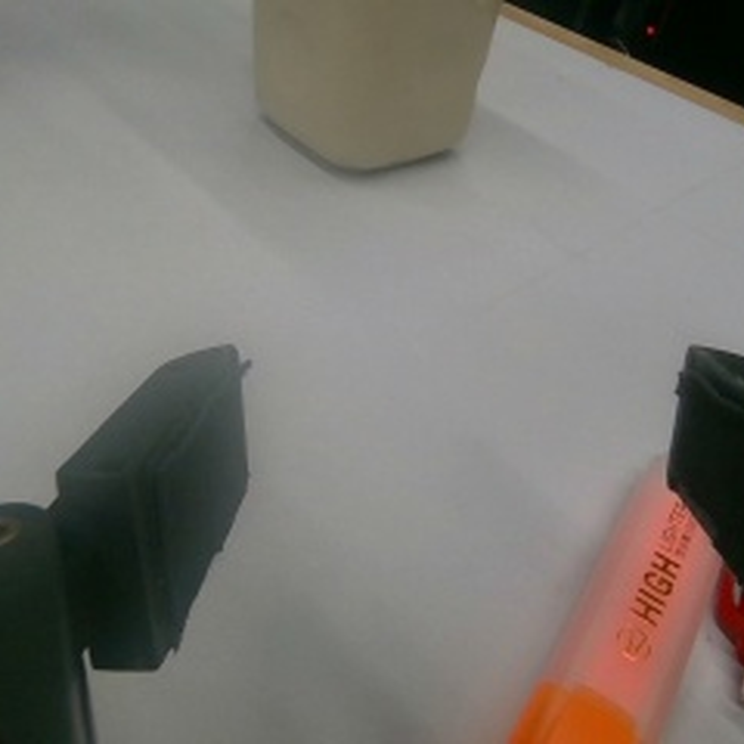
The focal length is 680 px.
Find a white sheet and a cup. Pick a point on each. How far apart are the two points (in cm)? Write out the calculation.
White sheet: pixel (463, 466), depth ≈ 18.3 cm
Cup: pixel (370, 72), depth ≈ 25.3 cm
Offset across the image ≈ 14.1 cm
Depth offset = 25.3 − 18.3 = 7.0 cm
Distance = √(offset across the image² + depth offset²) = √(14.1² + 7.0²) = 15.7 cm
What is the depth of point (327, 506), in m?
0.167
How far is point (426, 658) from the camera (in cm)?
14.4
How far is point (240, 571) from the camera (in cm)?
15.1
